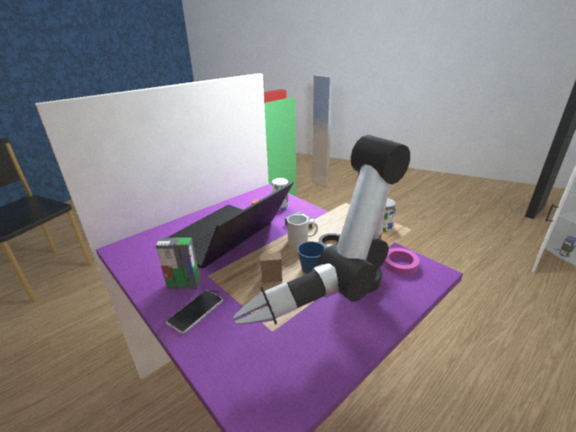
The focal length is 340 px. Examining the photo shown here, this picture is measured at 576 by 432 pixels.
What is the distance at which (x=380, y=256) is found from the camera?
3.052 feet

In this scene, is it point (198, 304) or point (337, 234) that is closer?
point (198, 304)

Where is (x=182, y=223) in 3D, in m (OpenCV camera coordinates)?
(-0.418, 0.030, 1.329)

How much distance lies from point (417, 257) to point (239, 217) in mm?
568

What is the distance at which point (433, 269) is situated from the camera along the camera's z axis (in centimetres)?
104.7

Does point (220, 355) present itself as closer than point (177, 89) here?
Yes

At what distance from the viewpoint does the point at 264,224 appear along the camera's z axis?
1.26 meters

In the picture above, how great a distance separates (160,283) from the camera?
40.26 inches

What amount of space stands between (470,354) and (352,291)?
1.24 m

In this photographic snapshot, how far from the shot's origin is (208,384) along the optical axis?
2.389ft

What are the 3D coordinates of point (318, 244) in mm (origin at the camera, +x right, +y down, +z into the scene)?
(95, 89, 1058)

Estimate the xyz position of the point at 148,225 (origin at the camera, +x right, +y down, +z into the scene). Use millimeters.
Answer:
(-542, 37, 1304)

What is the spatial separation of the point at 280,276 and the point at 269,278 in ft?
0.11

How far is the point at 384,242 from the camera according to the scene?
91.5 centimetres

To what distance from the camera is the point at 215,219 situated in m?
1.33

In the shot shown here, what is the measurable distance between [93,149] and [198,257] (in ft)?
1.59

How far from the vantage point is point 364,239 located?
79.1cm

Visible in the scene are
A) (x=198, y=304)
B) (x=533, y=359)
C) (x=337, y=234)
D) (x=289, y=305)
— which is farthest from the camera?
(x=533, y=359)

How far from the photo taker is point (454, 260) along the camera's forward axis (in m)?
2.27

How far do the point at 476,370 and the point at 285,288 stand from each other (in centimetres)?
129.6

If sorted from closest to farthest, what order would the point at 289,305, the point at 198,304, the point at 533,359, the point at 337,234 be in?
the point at 289,305 → the point at 198,304 → the point at 337,234 → the point at 533,359

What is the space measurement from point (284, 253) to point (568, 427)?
1.33m

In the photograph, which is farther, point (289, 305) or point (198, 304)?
point (198, 304)
